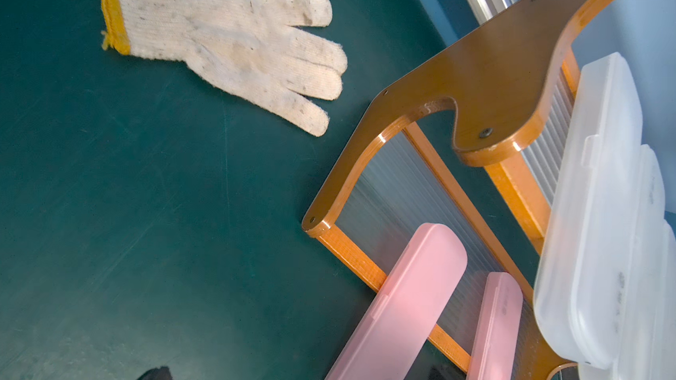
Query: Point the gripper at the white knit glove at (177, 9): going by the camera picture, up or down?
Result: up
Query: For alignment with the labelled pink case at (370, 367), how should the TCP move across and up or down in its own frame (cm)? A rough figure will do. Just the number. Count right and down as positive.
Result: [6, 14]
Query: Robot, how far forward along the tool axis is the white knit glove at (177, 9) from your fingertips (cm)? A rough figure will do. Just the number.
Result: 18
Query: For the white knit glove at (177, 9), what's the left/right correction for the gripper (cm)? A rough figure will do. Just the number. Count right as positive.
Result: -9
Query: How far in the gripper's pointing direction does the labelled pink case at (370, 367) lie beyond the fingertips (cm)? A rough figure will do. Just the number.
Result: 10
